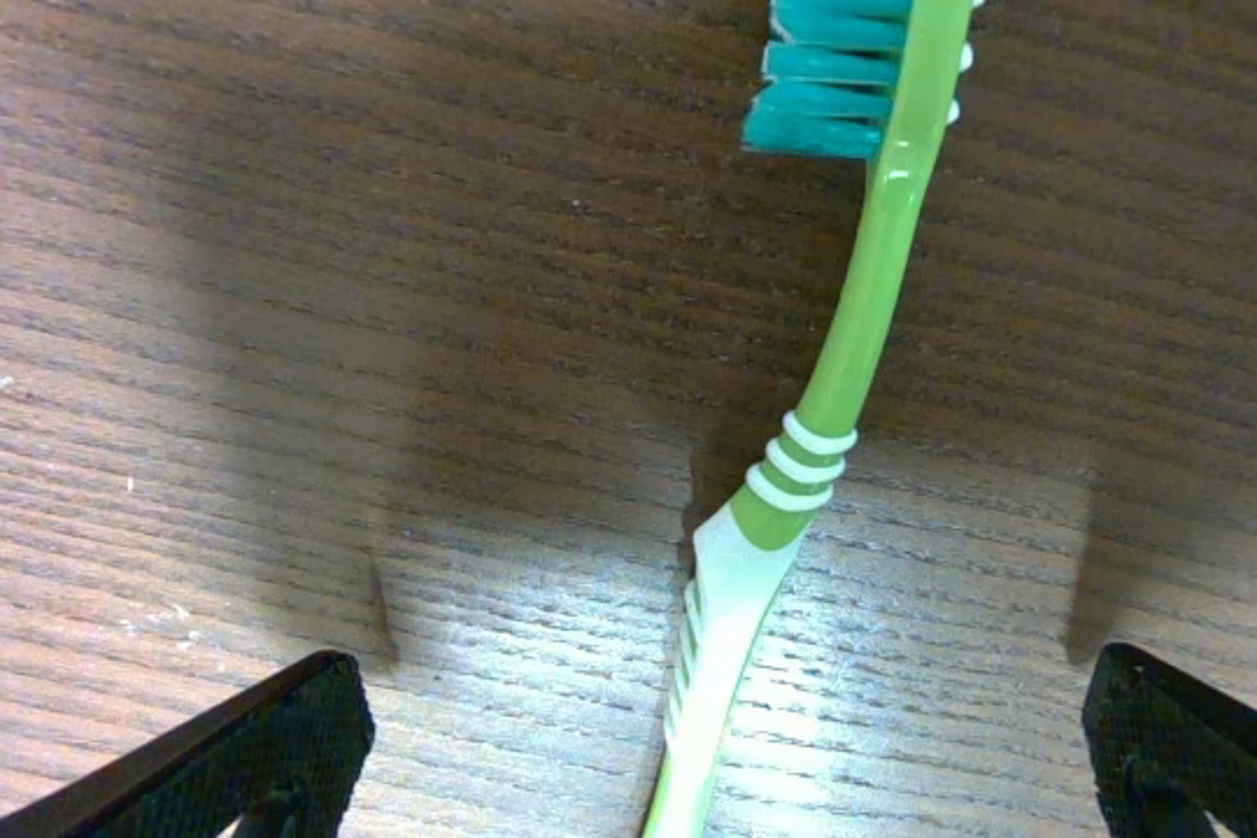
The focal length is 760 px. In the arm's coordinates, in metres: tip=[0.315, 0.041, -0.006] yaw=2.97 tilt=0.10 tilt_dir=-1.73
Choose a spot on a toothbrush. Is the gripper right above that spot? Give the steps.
Toothbrush: at (867, 57)
Spot straight below the gripper: (702, 682)
Error right in the picture ≈ 0.015 m
Error up in the picture ≈ 0.073 m
Picture right, in the arm's axes = (cos(yaw), sin(yaw)) = (cos(2.97), sin(2.97)) = (-0.985, 0.171)
Picture up, in the arm's axes = (-sin(yaw), cos(yaw)) = (-0.171, -0.985)
Move = error right × picture right + error up × picture up = 0.015 × (-0.985, 0.171) + 0.073 × (-0.171, -0.985) = (-0.027, -0.069) m
Target = tip + move = (0.315, 0.041) + (-0.027, -0.069) = (0.288, -0.028) m
Length of the move = √((-0.027)² + (-0.069)²) = 0.074 m
Lined up (within 0.02 m)? 0.074 ≥ 0.02, so no
